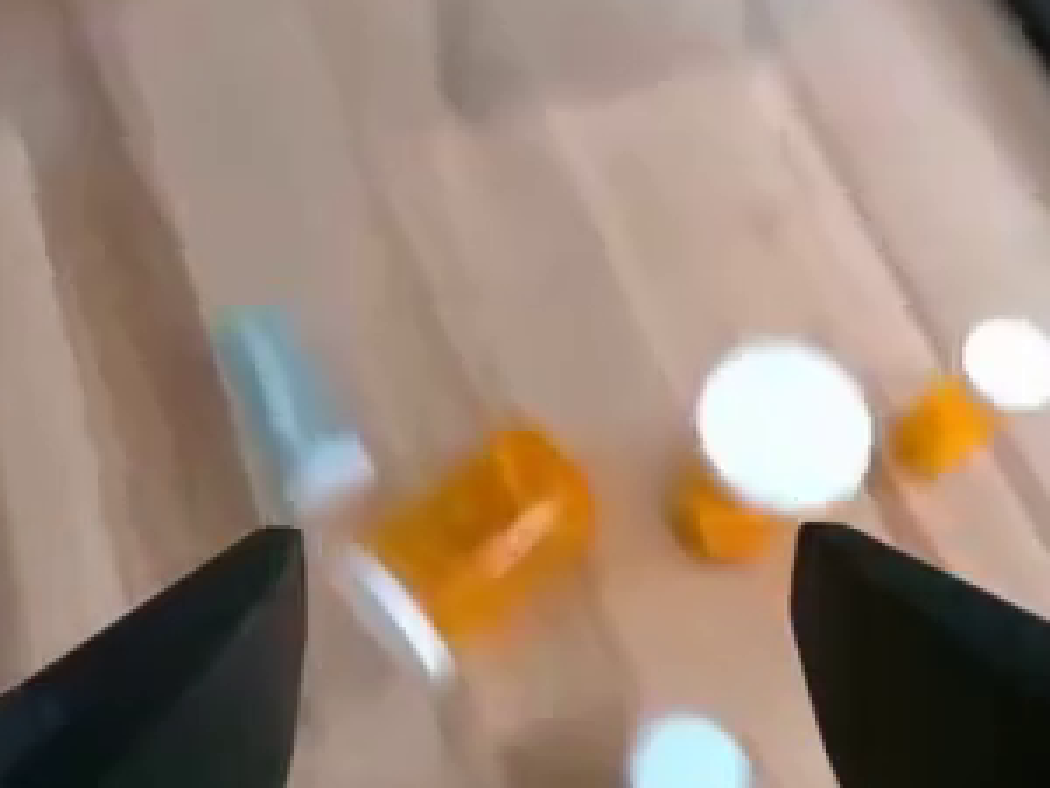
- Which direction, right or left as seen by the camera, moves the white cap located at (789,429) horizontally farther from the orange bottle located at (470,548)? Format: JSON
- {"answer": "right"}
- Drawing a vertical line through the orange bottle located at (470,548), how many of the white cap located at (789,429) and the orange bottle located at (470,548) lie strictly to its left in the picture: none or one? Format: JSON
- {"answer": "none"}
